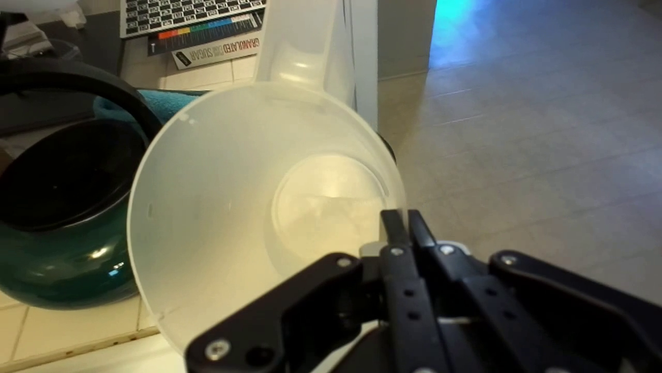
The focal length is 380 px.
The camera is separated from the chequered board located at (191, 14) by 68.7cm.
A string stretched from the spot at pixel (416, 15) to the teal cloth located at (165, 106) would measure 179.0cm.
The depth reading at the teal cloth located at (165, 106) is 43.4cm.
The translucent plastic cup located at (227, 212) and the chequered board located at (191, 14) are 60.5cm apart.
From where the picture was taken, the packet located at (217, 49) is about 65.4cm away.
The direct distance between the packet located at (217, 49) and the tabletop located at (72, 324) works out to 47.1cm.
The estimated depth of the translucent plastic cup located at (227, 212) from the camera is 21.8cm.
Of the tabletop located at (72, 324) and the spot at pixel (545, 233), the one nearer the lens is the tabletop located at (72, 324).
